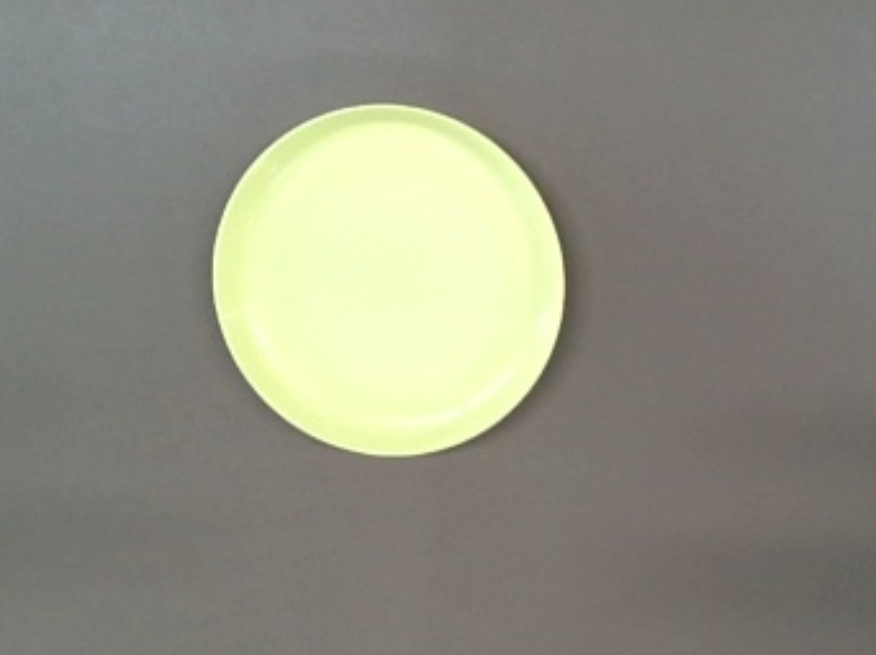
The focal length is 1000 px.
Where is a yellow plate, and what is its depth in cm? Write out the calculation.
Location: (386, 255)
Edge pixels: (214, 281), (563, 281)
Apparent span = 563 - 214 = 349 px
Actual span ≈ 18.7 cm
Depth = focal length · actual span / apparent span = 1000 · 18.7 / 349 = 53.6 cm
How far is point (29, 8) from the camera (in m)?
0.516
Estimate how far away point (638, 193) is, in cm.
53.0
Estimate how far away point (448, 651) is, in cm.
58.6
